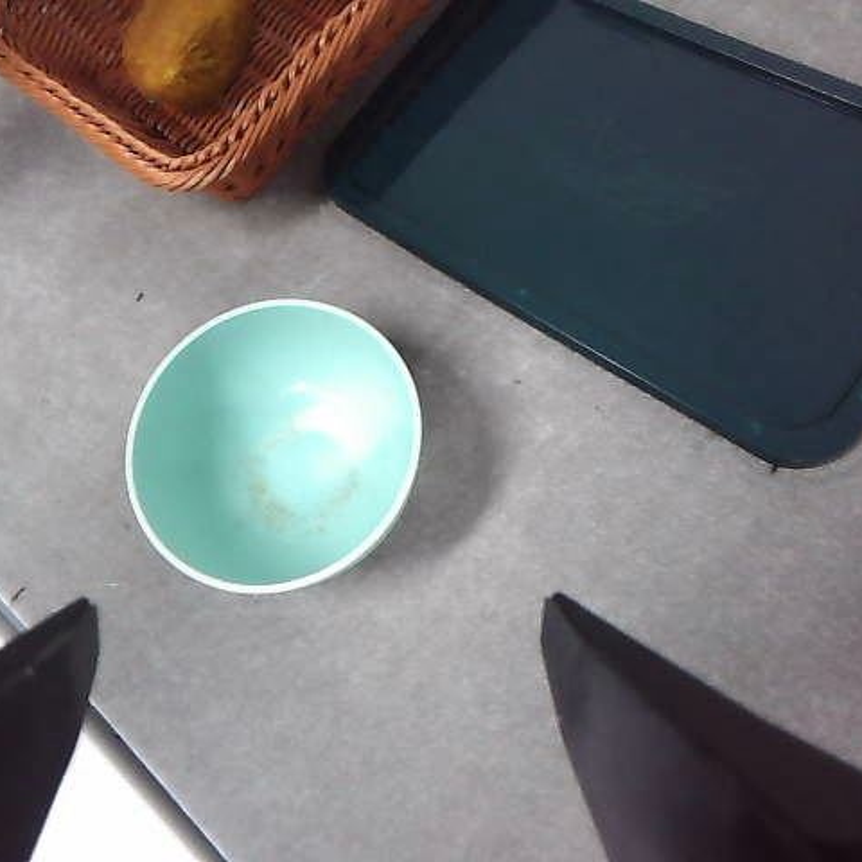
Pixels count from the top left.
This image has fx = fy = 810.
Input: On which side, left or right, of the fingers is the bowl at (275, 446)?
Output: Left
Input: Is the gripper currently to the right of the brown-green oval fruit, so that it must move left? Return a boolean.
Output: True
Input: What move in the plane perpendicular to the gripper's axis makes the tool tip face the tray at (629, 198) head-on? Round it. Say it as you would aloud.
Output: Right by fourteen centimetres, up by four centimetres
